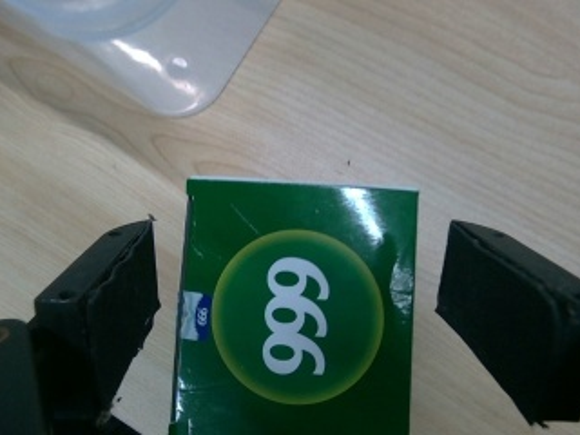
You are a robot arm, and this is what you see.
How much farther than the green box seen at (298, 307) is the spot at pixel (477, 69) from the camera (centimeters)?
9.1
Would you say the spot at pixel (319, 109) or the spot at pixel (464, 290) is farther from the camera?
spot at pixel (319, 109)
